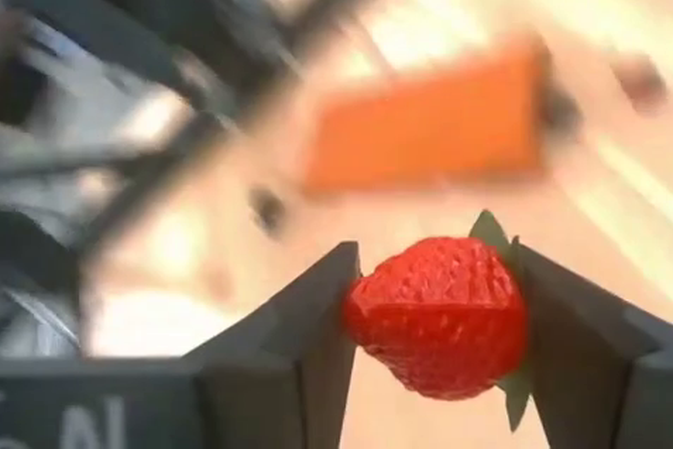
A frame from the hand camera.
(1) The red berry seen at (438, 308): how wide?
(A) 2.8cm
(B) 0.4cm
(C) 1.4cm
(D) 0.7cm
Solution: A
(2) Tell me the distance between the camera and the red berry seen at (438, 308).
(A) 15.7cm
(B) 7.8cm
(C) 3.9cm
Solution: B
